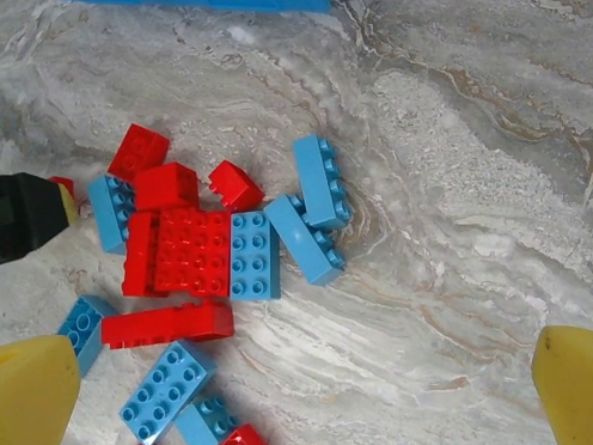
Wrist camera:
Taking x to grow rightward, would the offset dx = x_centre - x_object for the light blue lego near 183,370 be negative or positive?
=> positive
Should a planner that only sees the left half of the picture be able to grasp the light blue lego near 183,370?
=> yes
